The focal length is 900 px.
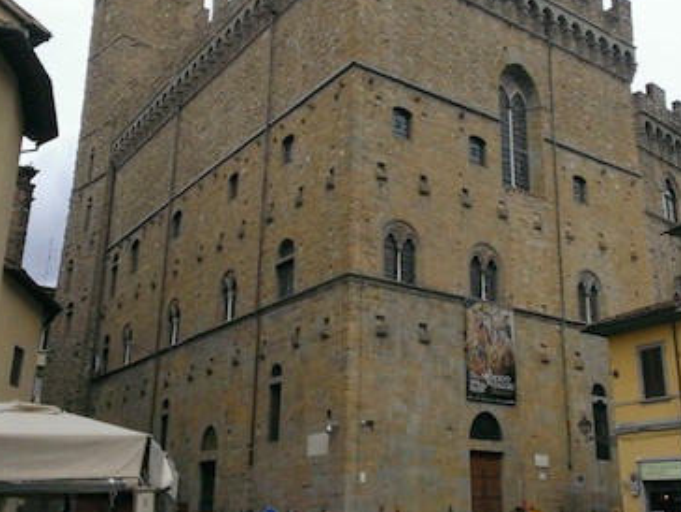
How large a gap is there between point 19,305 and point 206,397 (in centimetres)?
844

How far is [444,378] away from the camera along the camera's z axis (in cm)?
2433

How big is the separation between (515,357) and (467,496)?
440 centimetres

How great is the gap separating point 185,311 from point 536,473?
14000 millimetres

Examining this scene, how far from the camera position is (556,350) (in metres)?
27.2

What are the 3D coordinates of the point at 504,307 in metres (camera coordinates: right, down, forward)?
(4.85, 1.51, 26.34)

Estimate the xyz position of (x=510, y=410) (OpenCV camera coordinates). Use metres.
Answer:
(4.83, 4.36, 25.51)

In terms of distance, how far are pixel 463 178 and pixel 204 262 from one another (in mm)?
10362

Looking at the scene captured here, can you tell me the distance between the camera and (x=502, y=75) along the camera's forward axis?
29.9 metres

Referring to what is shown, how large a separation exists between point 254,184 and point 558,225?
1010cm

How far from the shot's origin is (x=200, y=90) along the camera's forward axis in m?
35.7

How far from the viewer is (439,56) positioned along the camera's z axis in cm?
2761

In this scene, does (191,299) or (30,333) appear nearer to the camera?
(30,333)

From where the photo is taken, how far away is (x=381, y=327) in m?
23.5

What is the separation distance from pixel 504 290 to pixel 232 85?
13213 mm

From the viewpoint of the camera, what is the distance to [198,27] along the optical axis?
37149 millimetres

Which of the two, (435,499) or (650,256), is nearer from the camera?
(435,499)

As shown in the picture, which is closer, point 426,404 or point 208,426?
point 426,404

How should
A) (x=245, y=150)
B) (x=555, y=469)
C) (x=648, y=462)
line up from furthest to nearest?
(x=245, y=150) → (x=555, y=469) → (x=648, y=462)

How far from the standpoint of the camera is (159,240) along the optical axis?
3700cm

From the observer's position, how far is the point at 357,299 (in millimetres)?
23315

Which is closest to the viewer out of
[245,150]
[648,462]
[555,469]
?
[648,462]

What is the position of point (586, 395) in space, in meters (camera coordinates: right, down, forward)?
(7.62, 4.29, 27.58)
